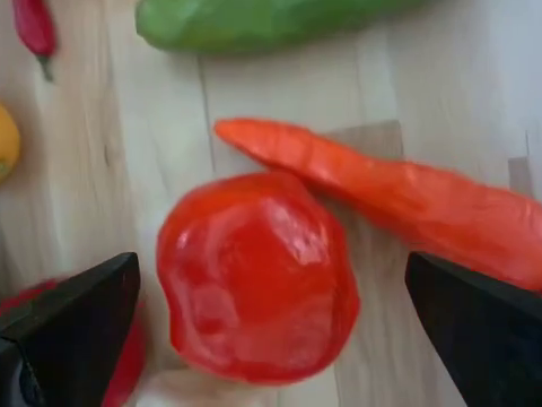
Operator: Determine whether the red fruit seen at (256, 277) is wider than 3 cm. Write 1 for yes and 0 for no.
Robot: 1
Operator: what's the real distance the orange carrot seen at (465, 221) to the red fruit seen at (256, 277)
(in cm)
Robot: 8.5
